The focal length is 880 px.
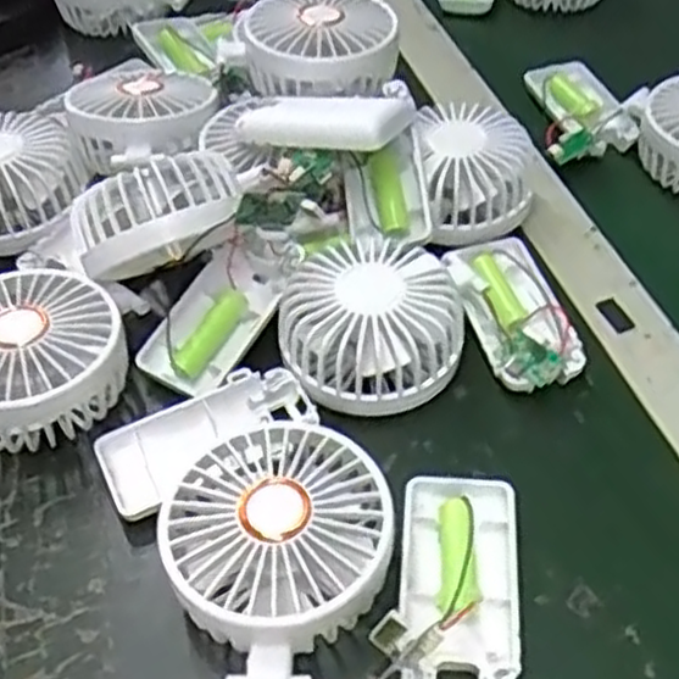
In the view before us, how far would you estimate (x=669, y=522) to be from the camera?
1.236ft

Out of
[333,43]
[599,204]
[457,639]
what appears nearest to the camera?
[457,639]

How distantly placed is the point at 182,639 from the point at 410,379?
0.146 meters

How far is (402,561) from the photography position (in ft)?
1.149

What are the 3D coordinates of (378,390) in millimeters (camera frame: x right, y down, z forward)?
(18, 23, 401)

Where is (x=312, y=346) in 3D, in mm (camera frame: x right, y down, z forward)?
(-12, 3, 404)

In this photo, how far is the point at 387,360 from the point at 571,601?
0.127 metres

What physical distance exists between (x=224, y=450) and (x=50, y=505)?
8.9 centimetres

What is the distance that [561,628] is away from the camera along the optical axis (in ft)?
1.125

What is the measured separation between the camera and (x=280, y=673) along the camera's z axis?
30.9 centimetres

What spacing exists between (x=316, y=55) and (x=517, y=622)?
31.1 cm

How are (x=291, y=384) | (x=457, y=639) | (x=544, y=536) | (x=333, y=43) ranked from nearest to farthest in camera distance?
(x=457, y=639)
(x=544, y=536)
(x=291, y=384)
(x=333, y=43)

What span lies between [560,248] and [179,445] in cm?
24.0

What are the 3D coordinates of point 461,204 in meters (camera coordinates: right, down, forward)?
(0.066, -0.073, 0.476)

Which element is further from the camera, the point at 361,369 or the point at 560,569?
the point at 361,369

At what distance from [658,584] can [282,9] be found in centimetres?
37.3

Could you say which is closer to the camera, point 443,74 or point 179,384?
point 179,384

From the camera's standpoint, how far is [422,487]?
1.231ft

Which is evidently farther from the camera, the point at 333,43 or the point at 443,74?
the point at 443,74

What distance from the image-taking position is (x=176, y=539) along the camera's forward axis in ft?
1.073

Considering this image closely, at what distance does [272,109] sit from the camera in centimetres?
48.5

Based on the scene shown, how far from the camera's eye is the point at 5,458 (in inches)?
15.97

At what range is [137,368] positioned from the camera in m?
0.430
